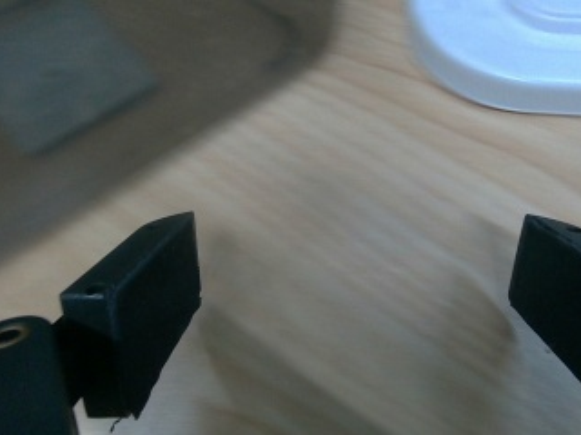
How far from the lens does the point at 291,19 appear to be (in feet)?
0.535

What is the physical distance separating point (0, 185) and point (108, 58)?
0.207 feet

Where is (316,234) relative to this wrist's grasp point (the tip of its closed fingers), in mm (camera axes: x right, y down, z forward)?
(-8, -4, 4)

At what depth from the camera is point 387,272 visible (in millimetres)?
108

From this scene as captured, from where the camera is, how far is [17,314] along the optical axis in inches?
4.34

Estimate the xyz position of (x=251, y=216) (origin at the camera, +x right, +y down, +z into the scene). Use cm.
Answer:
(-1.2, 0.0, 12.0)

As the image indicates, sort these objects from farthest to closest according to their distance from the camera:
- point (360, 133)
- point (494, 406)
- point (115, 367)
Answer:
point (360, 133) > point (494, 406) > point (115, 367)

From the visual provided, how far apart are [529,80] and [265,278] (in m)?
0.106

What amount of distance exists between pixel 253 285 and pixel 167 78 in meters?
0.090

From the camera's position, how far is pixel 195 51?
15.8cm

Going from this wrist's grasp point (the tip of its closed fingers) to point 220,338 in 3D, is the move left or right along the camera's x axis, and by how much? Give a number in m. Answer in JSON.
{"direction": "left", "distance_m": 0.034}

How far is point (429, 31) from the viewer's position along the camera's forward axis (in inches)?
5.44

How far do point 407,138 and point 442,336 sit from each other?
6.5cm

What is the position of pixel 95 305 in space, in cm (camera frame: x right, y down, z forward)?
(-3.0, 1.4, 6.2)

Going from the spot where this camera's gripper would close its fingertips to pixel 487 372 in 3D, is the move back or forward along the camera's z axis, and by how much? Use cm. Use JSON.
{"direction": "back", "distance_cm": 1.8}

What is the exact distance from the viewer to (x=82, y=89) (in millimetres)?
152

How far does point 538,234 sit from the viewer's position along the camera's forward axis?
0.257 ft

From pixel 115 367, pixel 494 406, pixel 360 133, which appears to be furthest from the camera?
pixel 360 133

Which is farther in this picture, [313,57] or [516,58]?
[313,57]

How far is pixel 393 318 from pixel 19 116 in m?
0.147

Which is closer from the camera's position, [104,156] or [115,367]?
[115,367]

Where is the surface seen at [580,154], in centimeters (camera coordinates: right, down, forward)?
(9.4, -2.0, 12.2)

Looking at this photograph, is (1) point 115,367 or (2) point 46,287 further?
(2) point 46,287

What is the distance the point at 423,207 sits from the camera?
117 mm

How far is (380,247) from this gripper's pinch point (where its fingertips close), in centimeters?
1.0

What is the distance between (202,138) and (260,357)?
75mm

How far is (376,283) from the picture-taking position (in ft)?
0.350
